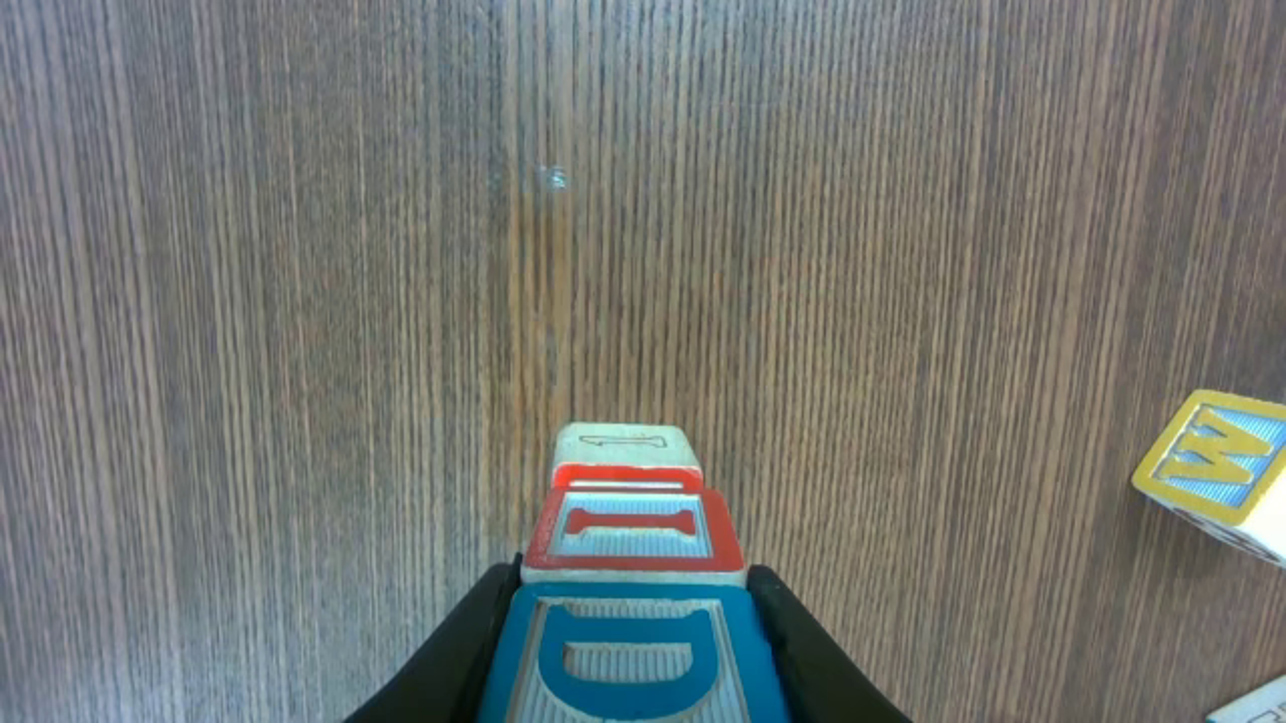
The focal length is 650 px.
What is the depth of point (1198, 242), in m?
0.160
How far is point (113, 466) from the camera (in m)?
0.149
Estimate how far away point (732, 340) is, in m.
0.155
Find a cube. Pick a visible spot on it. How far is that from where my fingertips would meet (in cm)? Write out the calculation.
Where the fingertips would meet: at (635, 598), depth ≈ 9.5 cm
Cube: at (1212, 470), depth ≈ 15.2 cm
Forward = object depth − fingertip depth = 15.2 − 9.5 = 5.7 cm
Right of the fingertips ≈ 13.6 cm
Down from the fingertips ≈ -0.9 cm
Total distance = √(forward² + right² + down²) = √(5.7² + 13.6² + (-0.9)²) = 14.8 cm
